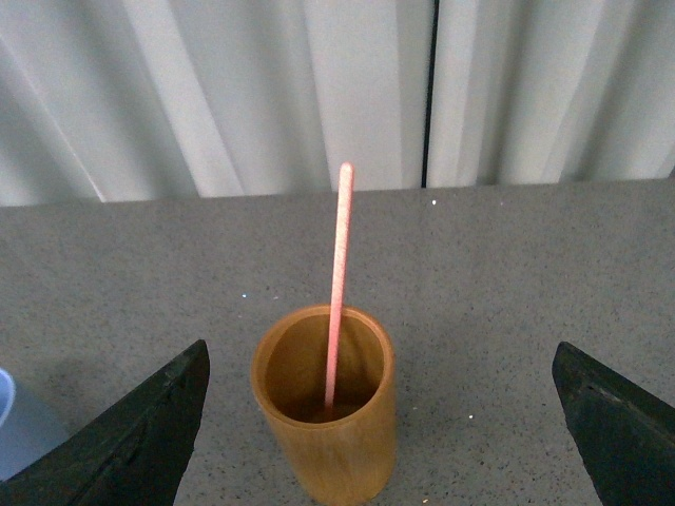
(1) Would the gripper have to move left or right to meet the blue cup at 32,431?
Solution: Left
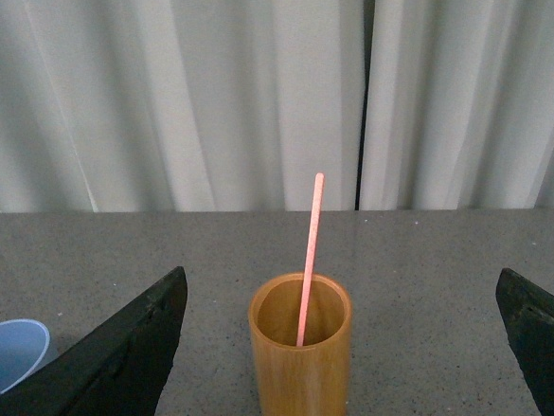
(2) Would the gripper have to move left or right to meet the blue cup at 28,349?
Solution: Left
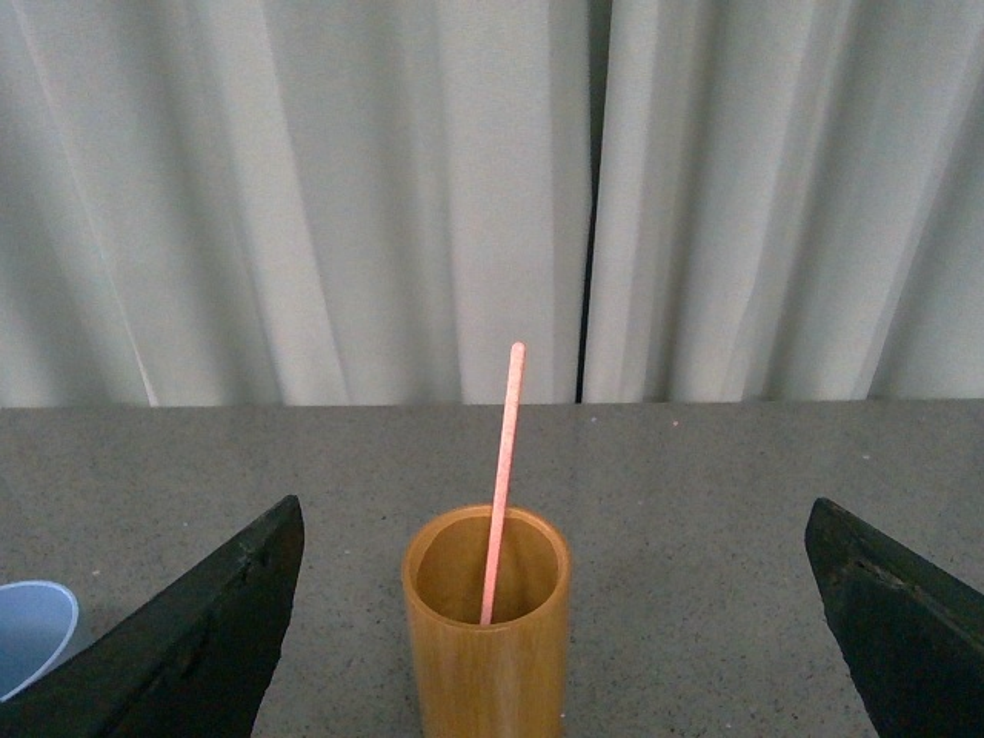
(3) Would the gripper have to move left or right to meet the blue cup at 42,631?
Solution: Left
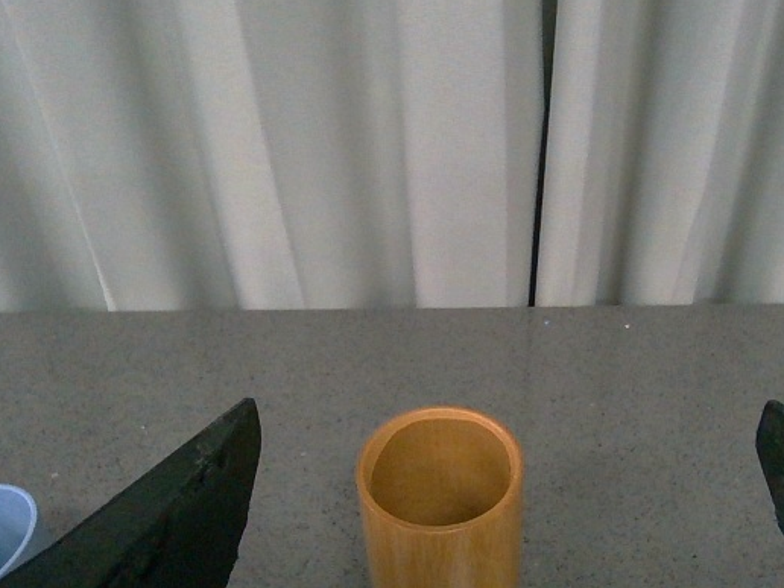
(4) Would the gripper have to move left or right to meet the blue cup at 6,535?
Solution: Left
